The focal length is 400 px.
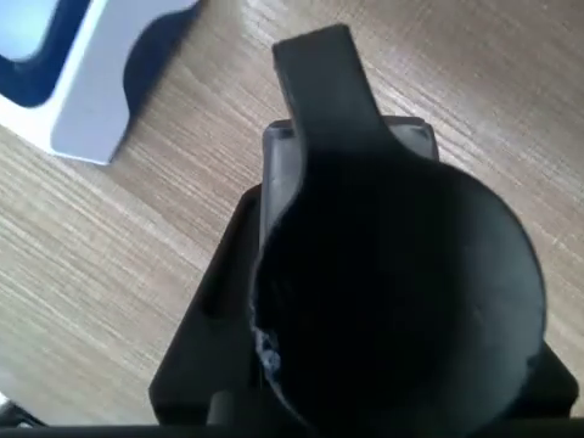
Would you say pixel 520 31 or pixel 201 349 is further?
pixel 520 31

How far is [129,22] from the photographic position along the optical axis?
0.446 ft

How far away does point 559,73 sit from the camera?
17.4cm

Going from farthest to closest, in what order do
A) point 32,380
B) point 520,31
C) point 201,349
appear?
point 32,380, point 520,31, point 201,349

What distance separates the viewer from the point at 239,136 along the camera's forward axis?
18.6cm

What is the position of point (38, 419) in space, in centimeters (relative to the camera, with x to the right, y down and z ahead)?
(-13.3, 10.5, 21.0)

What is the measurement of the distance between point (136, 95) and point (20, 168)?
0.247ft

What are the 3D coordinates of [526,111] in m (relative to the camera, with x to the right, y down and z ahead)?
(0.105, -0.049, 0.177)

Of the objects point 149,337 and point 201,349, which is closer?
point 201,349

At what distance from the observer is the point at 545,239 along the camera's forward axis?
0.183 metres

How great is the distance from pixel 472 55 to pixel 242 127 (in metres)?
0.108

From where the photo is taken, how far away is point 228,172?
18.8 cm

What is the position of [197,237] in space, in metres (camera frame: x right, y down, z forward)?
(-0.045, 0.009, 0.193)

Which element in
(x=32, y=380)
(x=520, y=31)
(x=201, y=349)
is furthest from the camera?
(x=32, y=380)

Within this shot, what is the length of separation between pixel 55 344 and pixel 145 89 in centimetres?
13.8

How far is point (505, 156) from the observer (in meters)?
0.180

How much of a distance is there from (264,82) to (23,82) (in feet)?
0.306

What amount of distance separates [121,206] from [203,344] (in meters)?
0.139

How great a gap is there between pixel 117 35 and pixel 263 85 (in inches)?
2.62

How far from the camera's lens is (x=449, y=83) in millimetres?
178

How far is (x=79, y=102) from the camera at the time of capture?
5.48 inches

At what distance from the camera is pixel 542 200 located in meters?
0.181

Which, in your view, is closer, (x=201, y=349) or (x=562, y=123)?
(x=201, y=349)
